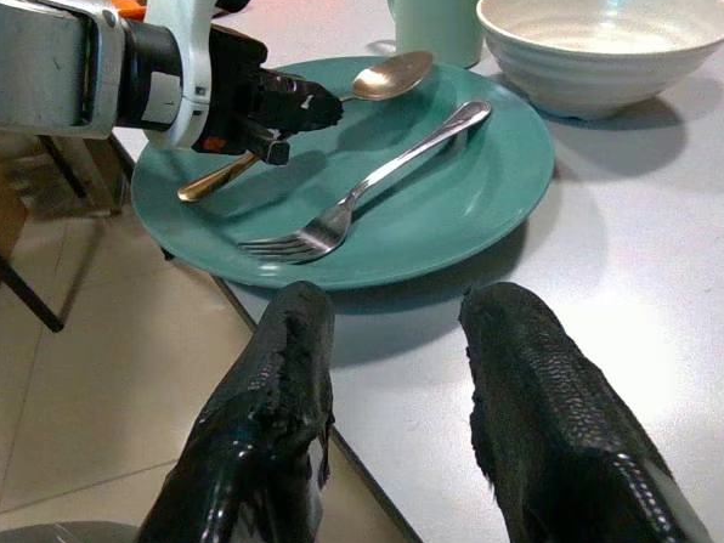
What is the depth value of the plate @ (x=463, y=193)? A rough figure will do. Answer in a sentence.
Its depth is about 27 cm.
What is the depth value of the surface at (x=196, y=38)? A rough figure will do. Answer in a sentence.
Its depth is about 22 cm.
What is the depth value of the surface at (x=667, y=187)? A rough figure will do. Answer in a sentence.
Its depth is about 28 cm.
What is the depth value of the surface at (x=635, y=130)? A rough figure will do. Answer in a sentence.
Its depth is about 32 cm.
